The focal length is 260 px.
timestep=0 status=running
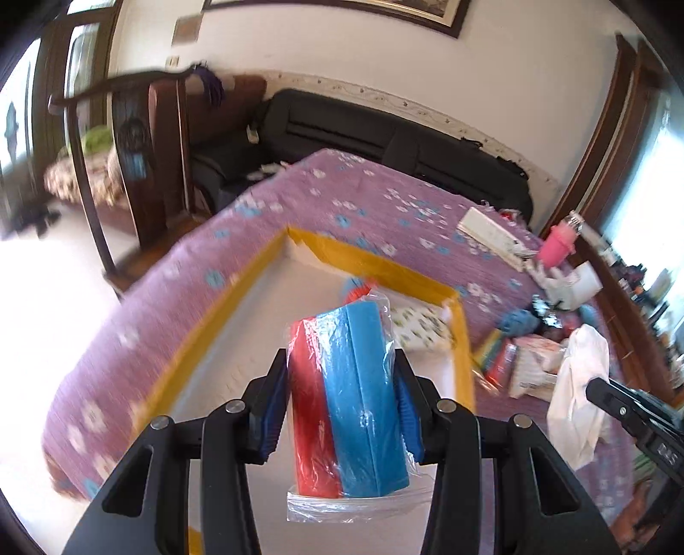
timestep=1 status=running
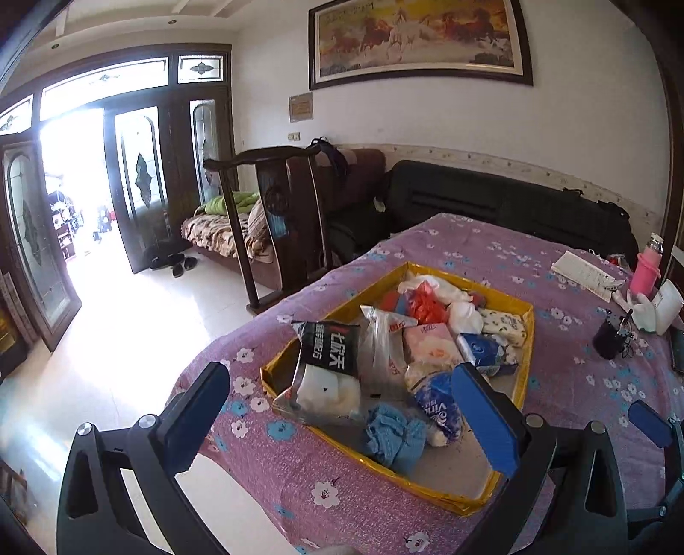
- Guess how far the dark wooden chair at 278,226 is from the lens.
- 34.6 in
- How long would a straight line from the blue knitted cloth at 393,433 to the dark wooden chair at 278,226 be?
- 32.2 in
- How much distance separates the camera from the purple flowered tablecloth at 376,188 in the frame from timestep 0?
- 22.8 in
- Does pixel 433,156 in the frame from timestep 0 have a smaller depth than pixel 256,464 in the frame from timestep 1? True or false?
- false
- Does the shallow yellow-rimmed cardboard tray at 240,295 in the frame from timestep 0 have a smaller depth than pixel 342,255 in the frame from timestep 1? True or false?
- true
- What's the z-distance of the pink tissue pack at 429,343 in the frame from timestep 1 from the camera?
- 10.9 in
